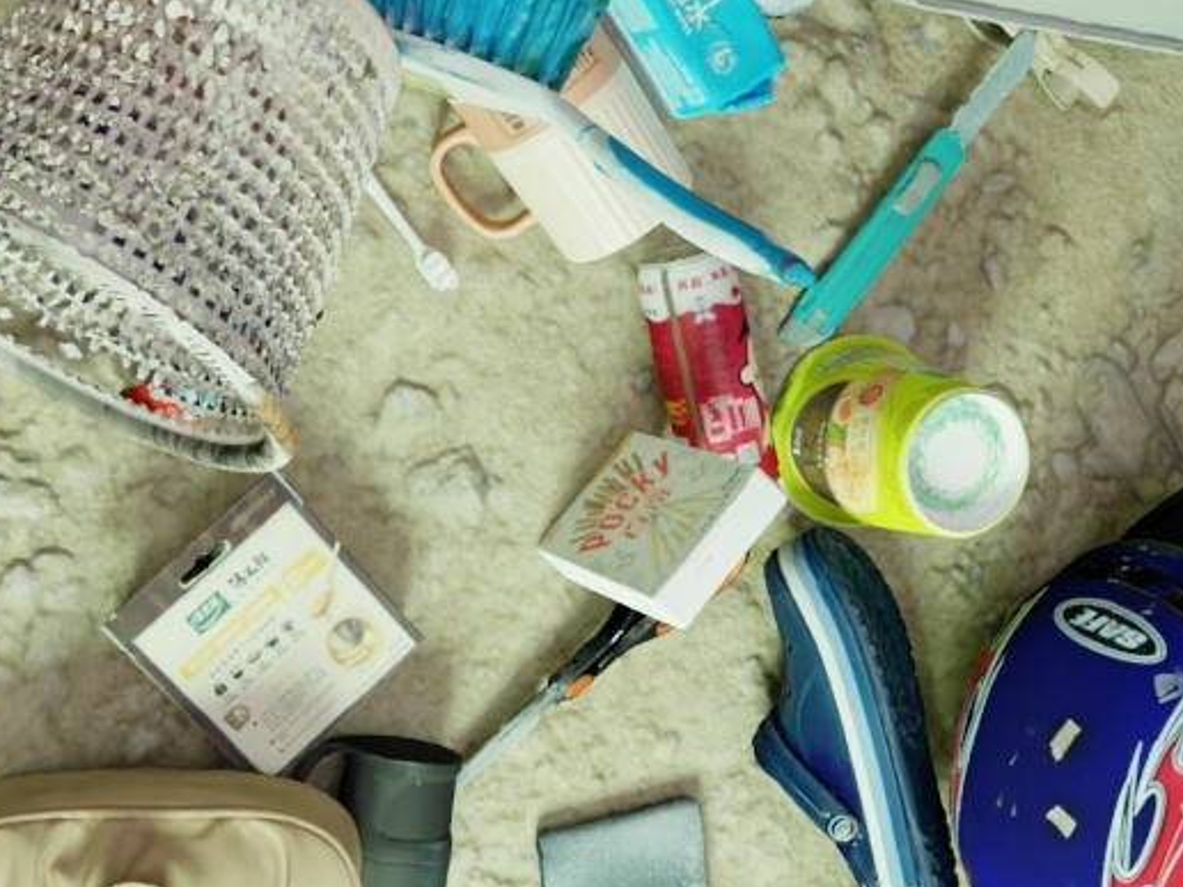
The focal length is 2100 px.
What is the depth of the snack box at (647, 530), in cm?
107.5
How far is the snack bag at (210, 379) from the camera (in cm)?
103.3
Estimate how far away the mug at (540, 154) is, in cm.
106.4
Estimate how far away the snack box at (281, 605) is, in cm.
105.0
